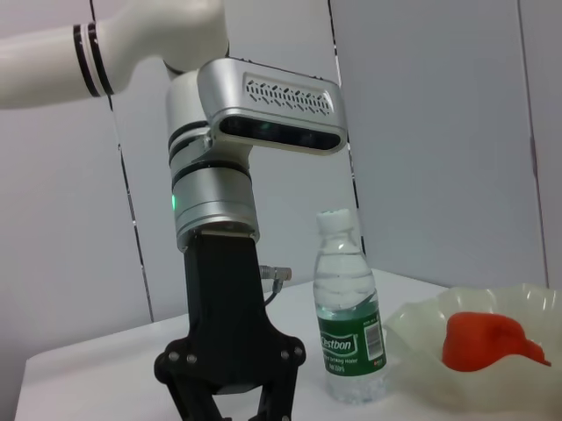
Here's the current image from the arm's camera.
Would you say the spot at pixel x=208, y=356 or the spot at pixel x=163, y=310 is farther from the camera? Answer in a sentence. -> It would be the spot at pixel x=163, y=310.
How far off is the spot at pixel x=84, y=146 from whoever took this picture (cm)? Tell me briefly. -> Roughly 84.2 cm from the viewpoint.
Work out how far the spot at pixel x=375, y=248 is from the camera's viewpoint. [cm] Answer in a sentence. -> I'd say 98.9 cm.
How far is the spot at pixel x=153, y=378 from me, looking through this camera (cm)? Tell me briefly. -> Close to 63.6 cm.
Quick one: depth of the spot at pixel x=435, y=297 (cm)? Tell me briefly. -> Roughly 59.4 cm from the viewpoint.
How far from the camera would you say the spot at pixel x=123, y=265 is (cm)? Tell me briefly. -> Roughly 87.4 cm from the viewpoint.
